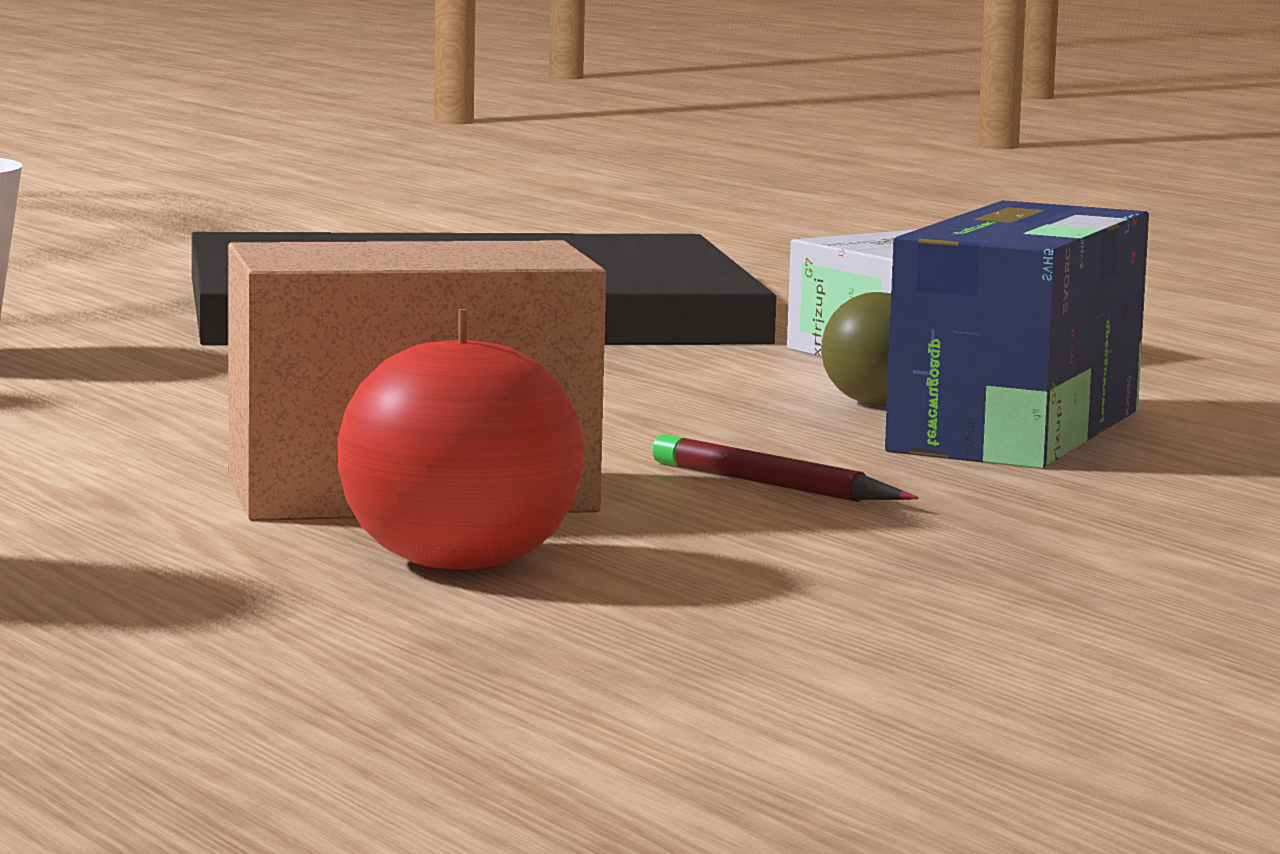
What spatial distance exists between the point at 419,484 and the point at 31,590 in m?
0.12

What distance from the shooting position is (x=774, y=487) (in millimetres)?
1106

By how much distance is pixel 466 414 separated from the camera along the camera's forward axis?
944 millimetres

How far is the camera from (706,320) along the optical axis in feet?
4.54

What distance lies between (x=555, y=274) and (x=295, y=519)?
0.12 m

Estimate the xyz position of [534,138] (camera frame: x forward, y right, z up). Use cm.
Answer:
(217.6, -7.1, 19.4)

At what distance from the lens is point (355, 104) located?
237.3cm

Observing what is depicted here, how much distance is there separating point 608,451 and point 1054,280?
0.17 m

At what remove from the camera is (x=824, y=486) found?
1089 millimetres

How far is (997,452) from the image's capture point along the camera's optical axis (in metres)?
1.15

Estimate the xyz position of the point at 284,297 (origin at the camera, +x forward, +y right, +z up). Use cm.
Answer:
(102.3, -11.2, 4.1)

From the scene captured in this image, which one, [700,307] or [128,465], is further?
[700,307]

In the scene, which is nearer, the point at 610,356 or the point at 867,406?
the point at 867,406

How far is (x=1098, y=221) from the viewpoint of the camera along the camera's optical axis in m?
1.21

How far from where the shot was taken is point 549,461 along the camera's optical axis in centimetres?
95.4

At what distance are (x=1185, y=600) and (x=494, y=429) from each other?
0.21 metres

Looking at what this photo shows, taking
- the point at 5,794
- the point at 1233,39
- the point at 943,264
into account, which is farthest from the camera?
the point at 1233,39
